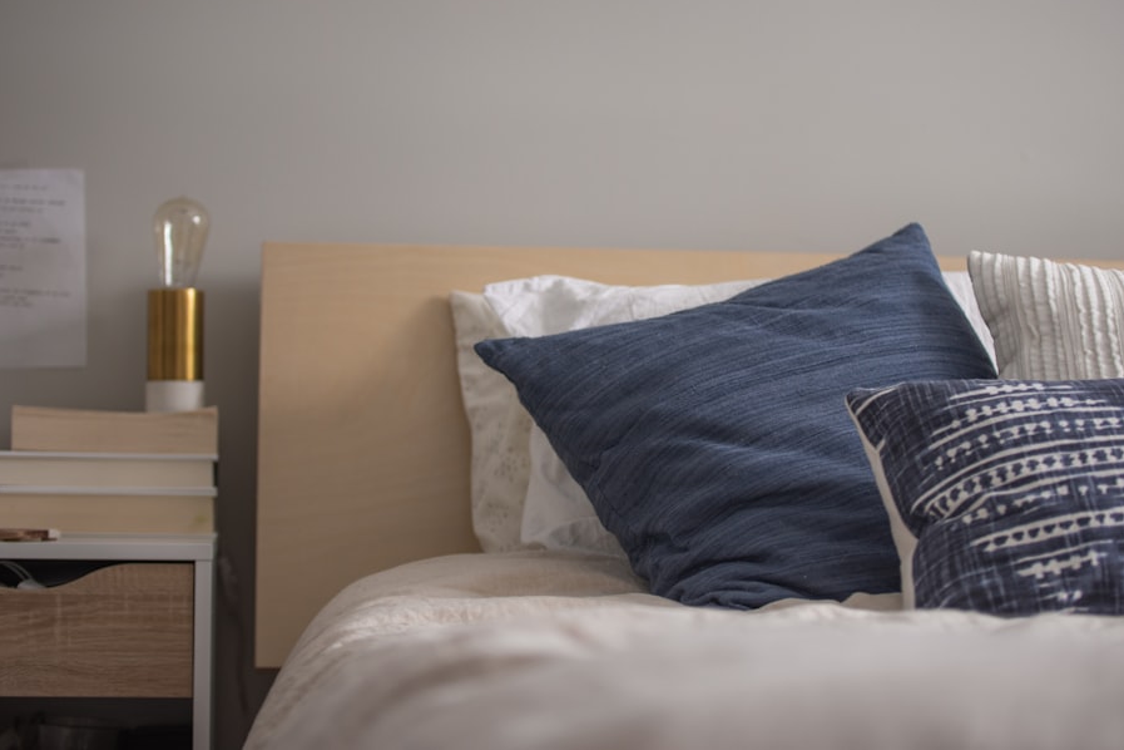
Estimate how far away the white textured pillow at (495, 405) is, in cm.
160.4
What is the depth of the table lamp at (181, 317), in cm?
167.6
